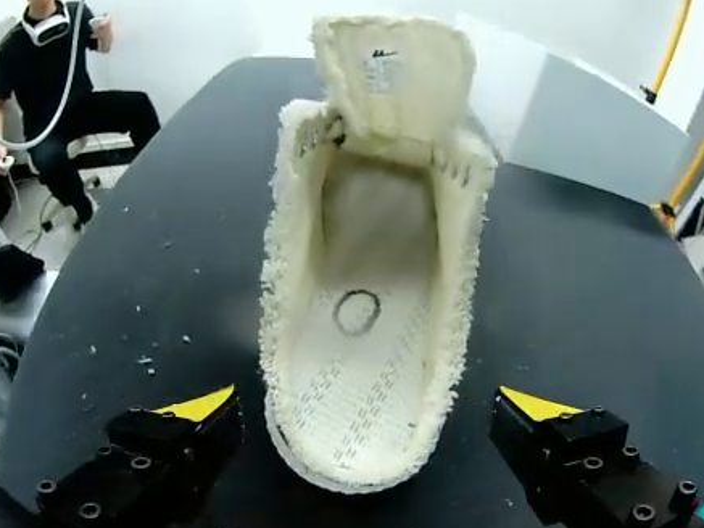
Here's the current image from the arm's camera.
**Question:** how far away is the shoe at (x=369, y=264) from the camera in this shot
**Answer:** 20.0 centimetres

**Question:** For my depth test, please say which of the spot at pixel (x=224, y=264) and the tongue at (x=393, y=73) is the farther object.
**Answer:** the spot at pixel (x=224, y=264)

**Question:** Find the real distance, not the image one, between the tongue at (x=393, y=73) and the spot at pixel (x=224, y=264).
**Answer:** 14.9 centimetres

